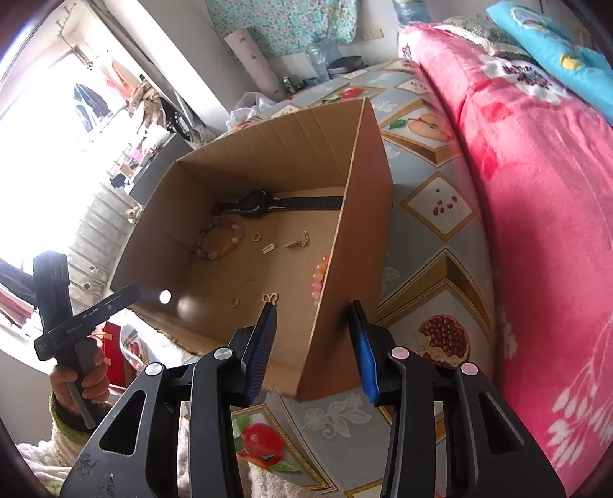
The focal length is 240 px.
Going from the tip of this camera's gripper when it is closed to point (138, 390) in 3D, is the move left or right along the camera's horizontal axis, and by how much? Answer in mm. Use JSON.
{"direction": "left", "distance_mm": 57}

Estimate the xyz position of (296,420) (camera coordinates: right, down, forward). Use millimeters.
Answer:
(-16, 157, 177)

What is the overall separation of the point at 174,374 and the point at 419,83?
1.738 feet

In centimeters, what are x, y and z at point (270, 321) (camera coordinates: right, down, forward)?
(-1.9, 3.1, 10.1)

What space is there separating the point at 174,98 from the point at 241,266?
2.014m

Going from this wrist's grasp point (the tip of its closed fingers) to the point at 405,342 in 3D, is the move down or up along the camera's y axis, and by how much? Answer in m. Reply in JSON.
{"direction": "down", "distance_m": 0.040}

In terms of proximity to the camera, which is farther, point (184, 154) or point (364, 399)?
point (184, 154)

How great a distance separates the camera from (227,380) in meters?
0.066

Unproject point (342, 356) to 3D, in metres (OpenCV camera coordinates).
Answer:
(0.016, 0.059, 0.123)

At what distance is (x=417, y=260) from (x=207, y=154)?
0.951ft

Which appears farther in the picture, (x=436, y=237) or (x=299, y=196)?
(x=299, y=196)

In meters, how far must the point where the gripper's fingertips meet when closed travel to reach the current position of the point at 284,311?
0.114

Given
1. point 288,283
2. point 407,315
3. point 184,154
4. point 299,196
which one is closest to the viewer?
point 407,315

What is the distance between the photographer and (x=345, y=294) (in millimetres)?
127

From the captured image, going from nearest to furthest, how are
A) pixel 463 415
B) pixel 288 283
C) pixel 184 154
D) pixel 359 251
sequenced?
pixel 463 415 → pixel 359 251 → pixel 288 283 → pixel 184 154

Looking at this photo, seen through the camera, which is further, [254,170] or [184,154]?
[184,154]

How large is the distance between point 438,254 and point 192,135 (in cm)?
216.4

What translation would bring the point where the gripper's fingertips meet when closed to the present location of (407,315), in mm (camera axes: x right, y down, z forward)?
(79, 18, 57)

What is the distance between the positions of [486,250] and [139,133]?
7.727 feet

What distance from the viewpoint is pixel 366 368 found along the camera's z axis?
0.076 meters

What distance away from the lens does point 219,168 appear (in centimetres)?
30.0

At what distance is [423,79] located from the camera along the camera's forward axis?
35.3cm

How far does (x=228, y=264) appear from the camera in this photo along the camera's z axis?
11.85 inches

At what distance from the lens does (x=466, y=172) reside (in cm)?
24.2

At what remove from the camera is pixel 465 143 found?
10.56 inches

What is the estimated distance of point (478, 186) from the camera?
0.795ft

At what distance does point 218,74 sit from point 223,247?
1897 mm
